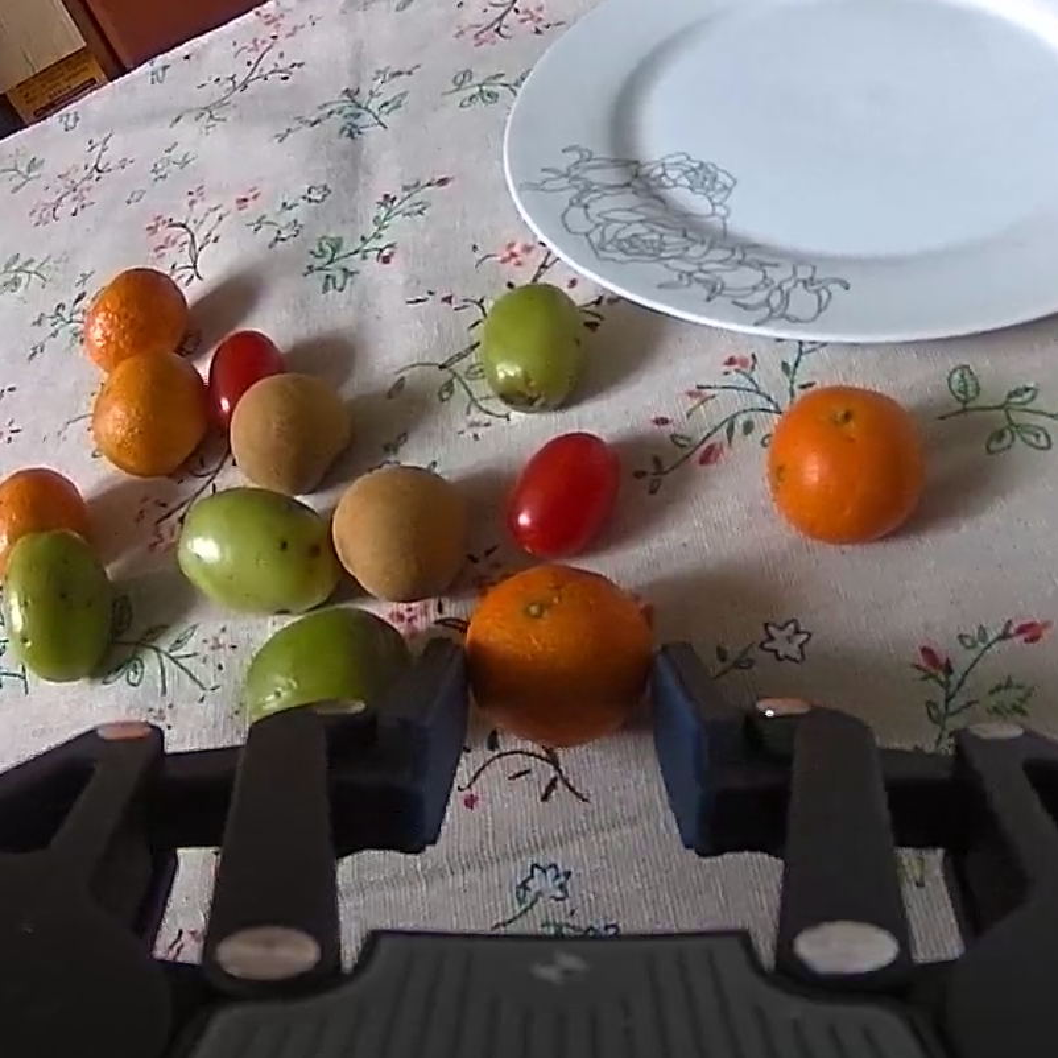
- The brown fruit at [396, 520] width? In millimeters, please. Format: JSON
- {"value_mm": 27}
